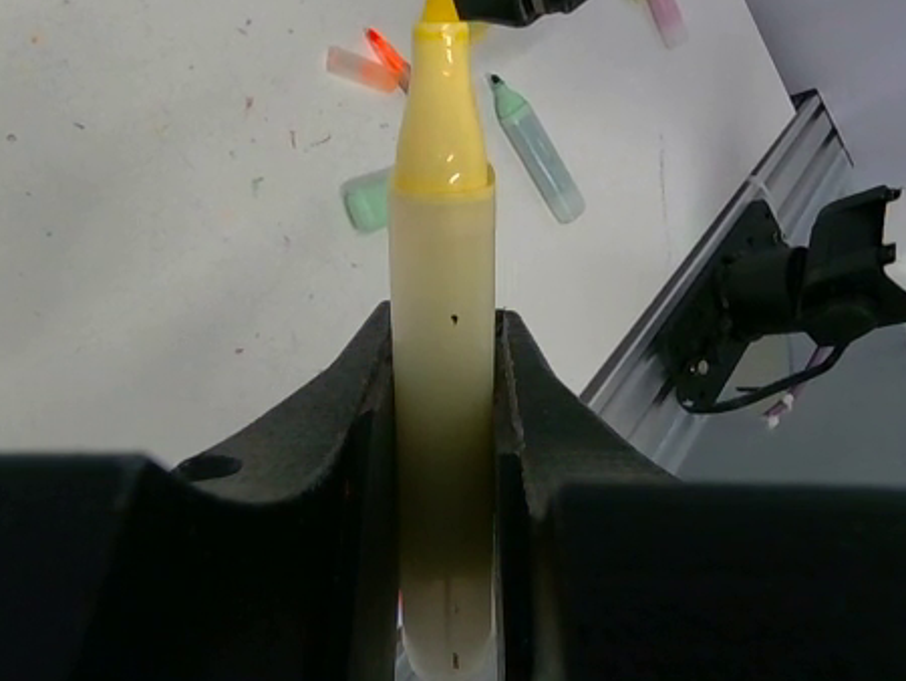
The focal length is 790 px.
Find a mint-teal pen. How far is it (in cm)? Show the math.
Pixel: (516, 115)
Opposite edges: (492, 75), (574, 218)
Size in pixels = √((574 - 492)² + (218 - 75)²) = 165 px
Actual size ≈ 10.4 cm
Distance from the camera = focal length · actual size / size in pixels = 790 · 10.4 / 165 = 49.8 cm
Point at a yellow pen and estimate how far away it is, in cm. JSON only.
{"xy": [443, 184], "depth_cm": 9.7}
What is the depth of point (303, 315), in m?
0.377
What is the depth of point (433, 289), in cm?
10.1
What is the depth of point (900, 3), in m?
0.696
